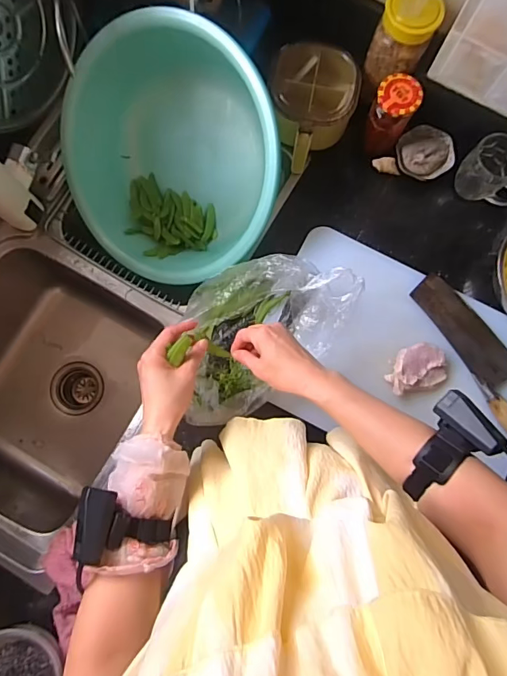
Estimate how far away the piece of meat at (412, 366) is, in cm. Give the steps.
Edge pixels: (384, 375), (447, 375)
Actual size ≈ 9.5 cm
Size in the image = 447 - 384 = 63 px
Focal length ≈ 440 px
Depth = focal length * actual size / size in the image = 440 * 9.5 / 63 = 66.3 cm
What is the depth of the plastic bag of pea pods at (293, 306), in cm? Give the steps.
Edge pixels: (186, 421), (361, 279)
Actual size ≈ 32.9 cm
Size in the image = sqrt((361 - 186)^2 + (421 - 279)^2) = 225 px
Depth = focal length * actual size / size in the image = 440 * 32.9 / 225 = 64.3 cm
